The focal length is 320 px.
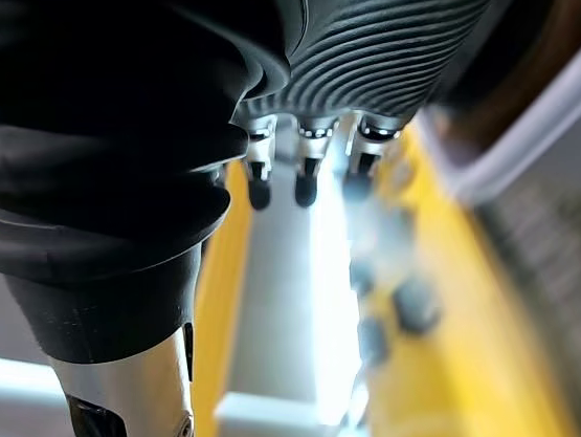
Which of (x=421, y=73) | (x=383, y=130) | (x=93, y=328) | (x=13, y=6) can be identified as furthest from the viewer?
(x=383, y=130)

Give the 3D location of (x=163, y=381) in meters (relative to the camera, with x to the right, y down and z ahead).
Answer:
(-0.032, 0.042, 0.076)

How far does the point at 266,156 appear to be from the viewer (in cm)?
16.2

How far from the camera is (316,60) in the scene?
0.075m

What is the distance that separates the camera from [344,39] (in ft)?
0.231

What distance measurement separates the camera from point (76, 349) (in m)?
0.062

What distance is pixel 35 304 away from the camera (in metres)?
0.057

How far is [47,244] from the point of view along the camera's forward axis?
50mm

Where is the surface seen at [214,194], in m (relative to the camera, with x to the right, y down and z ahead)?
(-0.016, -0.005, 0.067)

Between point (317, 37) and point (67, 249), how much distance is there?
0.208 ft

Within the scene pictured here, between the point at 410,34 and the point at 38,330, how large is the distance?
101 mm

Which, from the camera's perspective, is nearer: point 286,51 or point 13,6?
point 13,6

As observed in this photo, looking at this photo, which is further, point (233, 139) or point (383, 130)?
point (383, 130)

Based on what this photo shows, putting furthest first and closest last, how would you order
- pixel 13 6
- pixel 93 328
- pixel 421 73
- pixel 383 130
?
pixel 383 130 > pixel 421 73 > pixel 93 328 > pixel 13 6

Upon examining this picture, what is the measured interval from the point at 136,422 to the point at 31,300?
1.69 inches

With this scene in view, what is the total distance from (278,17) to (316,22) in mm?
15

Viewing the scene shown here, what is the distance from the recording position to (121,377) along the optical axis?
68mm

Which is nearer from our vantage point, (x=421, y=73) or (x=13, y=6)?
(x=13, y=6)

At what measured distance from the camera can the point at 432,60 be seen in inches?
3.22

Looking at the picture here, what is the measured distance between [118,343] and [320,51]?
0.077m

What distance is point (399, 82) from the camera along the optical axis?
8.7 centimetres

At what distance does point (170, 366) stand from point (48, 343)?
0.028 metres

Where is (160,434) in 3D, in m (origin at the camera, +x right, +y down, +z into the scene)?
(-0.036, 0.060, 0.082)
